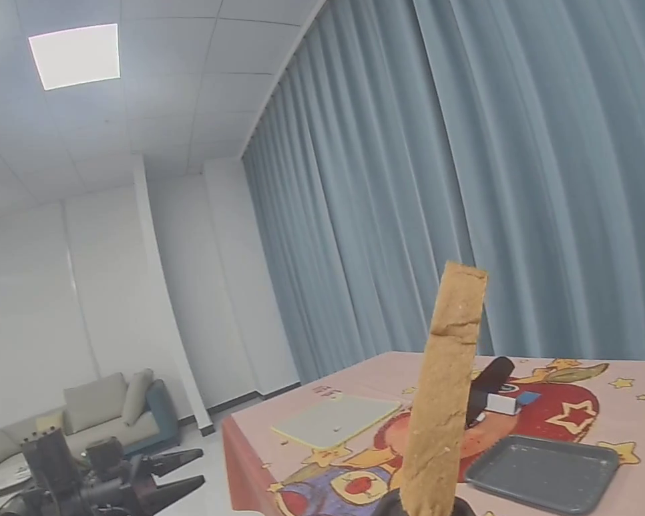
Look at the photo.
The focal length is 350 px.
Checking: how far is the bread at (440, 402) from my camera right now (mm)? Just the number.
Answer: 71
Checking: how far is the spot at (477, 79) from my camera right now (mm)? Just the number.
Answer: 1179
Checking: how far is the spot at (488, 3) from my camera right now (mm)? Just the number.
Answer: 1109
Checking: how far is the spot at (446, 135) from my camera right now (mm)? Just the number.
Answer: 1383
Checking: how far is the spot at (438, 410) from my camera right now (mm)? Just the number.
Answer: 71
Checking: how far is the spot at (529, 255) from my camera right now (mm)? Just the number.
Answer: 1098
